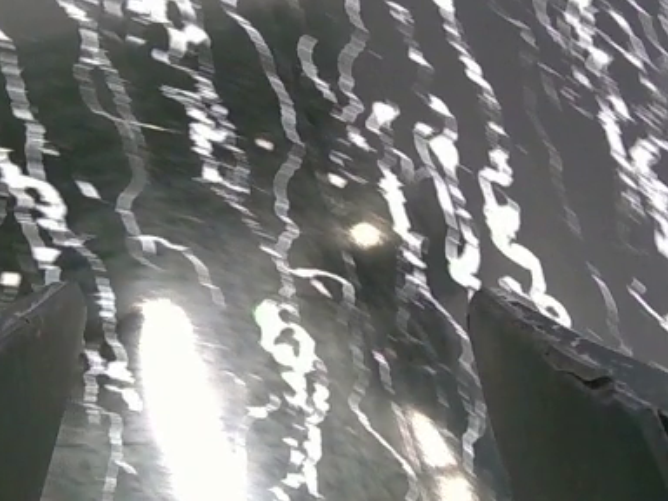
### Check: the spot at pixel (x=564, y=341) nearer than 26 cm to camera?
yep

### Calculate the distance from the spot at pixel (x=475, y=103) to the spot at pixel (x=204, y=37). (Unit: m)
Best guess: 0.184 m.

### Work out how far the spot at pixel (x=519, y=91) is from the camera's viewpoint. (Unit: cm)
About 46.8 cm.

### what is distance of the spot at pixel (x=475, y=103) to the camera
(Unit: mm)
452 mm.

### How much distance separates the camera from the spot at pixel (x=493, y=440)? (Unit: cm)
43.2 cm from the camera.

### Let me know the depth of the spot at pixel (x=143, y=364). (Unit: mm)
Roughly 348 mm from the viewpoint.

